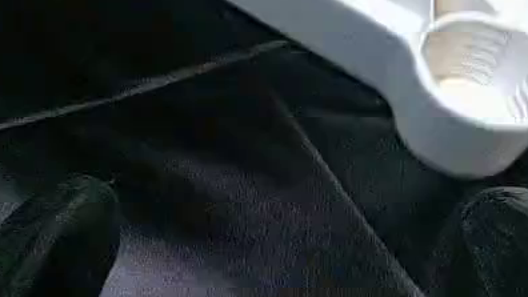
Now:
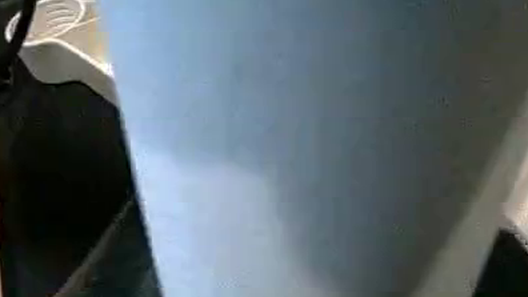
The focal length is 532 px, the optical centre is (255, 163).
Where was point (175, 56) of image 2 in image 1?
out of view
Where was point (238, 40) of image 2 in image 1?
out of view
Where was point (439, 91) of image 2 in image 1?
out of view
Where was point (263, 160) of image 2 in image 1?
out of view
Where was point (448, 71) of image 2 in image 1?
out of view
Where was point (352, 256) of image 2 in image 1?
out of view
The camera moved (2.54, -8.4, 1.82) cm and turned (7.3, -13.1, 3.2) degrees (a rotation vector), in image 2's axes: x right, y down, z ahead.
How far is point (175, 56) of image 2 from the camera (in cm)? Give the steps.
Match in image 1: out of view, so can't triangulate
Depth by eye ≈ 4.6 cm
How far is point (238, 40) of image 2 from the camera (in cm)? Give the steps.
Match in image 1: out of view, so can't triangulate
Depth by eye ≈ 4.2 cm
